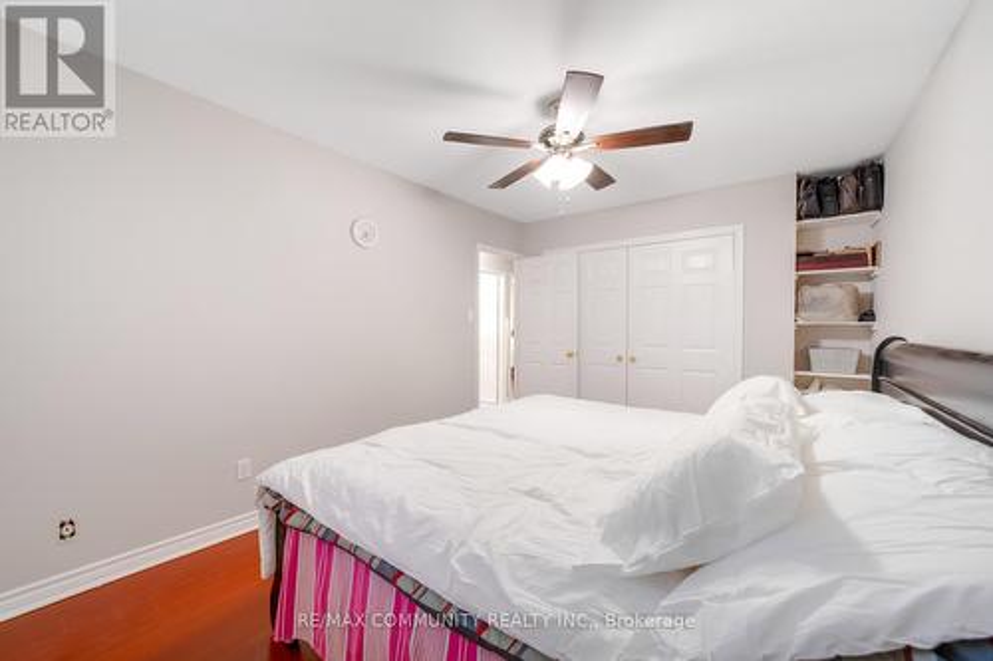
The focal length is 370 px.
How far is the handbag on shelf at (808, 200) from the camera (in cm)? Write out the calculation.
Edge pixels: (807, 176), (807, 218)
Physical size: about 33.5 cm
Apparent size = 218 - 176 = 42 px
Distance = focal length * physical size / apparent size = 370 * 33.5 / 42 = 295.1 cm
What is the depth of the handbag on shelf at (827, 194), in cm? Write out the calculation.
Edge pixels: (826, 176), (829, 216)
Physical size: about 30.8 cm
Apparent size = sqrt((829 - 826)^2 + (216 - 176)^2) = 40 px
Distance = focal length * physical size / apparent size = 370 * 30.8 / 40 = 284.9 cm
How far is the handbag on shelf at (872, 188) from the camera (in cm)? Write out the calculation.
Edge pixels: (871, 161), (874, 210)
Physical size: about 35.1 cm
Apparent size = sqrt((874 - 871)^2 + (210 - 161)^2) = 49 px
Distance = focal length * physical size / apparent size = 370 * 35.1 / 49 = 265.0 cm
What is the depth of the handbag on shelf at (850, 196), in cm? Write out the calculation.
Edge pixels: (848, 173), (850, 213)
Physical size: about 30.3 cm
Apparent size = sqrt((850 - 848)^2 + (213 - 173)^2) = 40 px
Distance = focal length * physical size / apparent size = 370 * 30.3 / 40 = 280.3 cm
